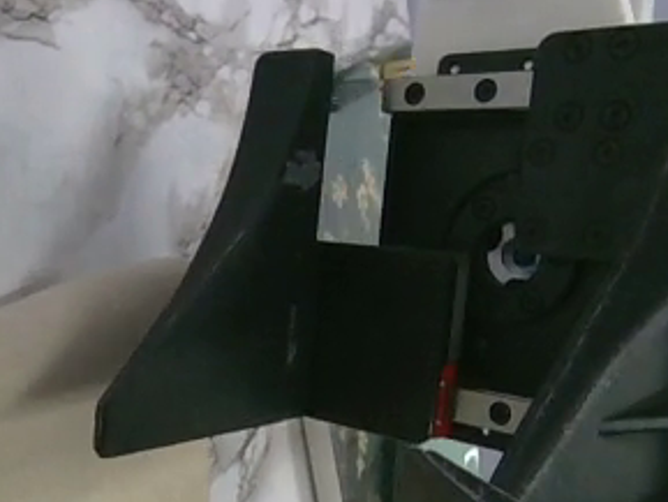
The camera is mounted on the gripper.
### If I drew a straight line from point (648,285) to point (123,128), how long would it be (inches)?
Roughly 7.9 inches

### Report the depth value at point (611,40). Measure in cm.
Roughly 21.4 centimetres

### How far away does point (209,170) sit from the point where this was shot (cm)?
Roughly 37.5 centimetres

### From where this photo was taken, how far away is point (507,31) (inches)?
Roughly 9.7 inches

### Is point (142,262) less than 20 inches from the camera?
Yes

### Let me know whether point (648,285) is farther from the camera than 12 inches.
No

